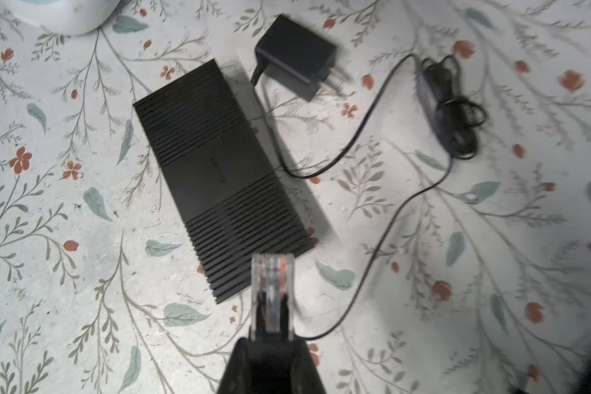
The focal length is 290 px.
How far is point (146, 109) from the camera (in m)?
0.199
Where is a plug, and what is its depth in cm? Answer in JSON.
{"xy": [294, 54], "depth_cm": 20.1}
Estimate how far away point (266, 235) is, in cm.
17.4
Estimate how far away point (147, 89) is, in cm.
23.5
